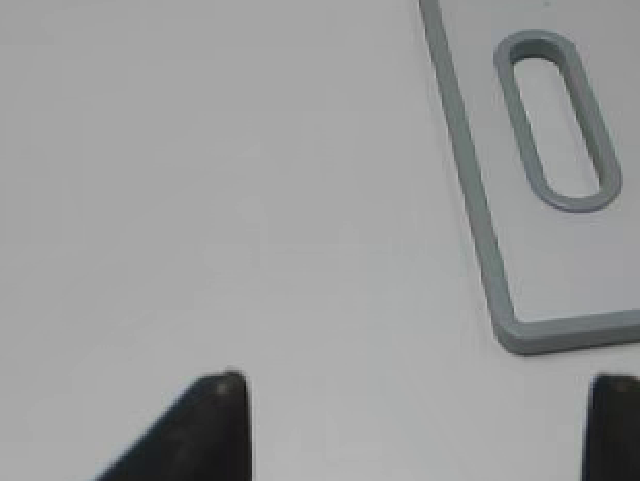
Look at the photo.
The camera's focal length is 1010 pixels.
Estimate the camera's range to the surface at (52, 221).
43.2 centimetres
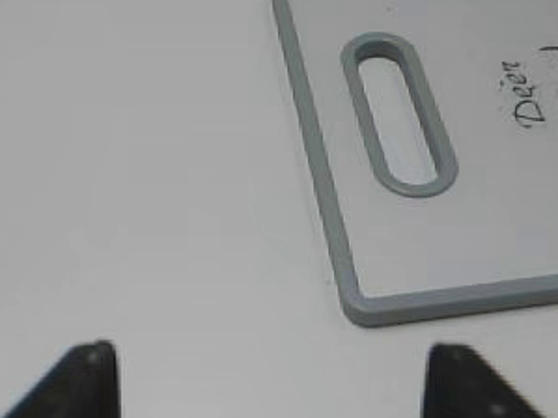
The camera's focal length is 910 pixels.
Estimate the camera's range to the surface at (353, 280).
38.3 centimetres
